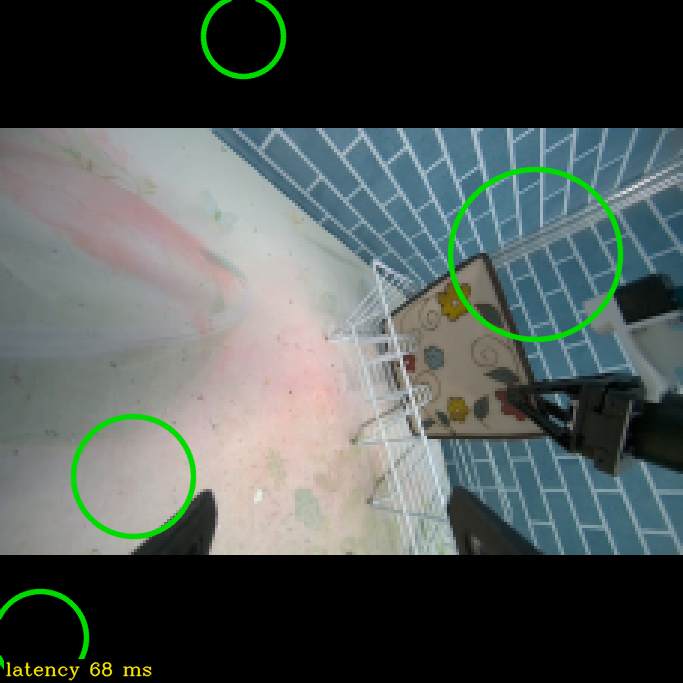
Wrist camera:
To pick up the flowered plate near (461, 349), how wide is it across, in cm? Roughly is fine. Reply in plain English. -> The span of the flowered plate near (461, 349) from edge to edge is 17 centimetres.
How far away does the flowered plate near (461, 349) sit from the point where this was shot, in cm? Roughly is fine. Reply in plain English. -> The depth of the flowered plate near (461, 349) is 35 centimetres.
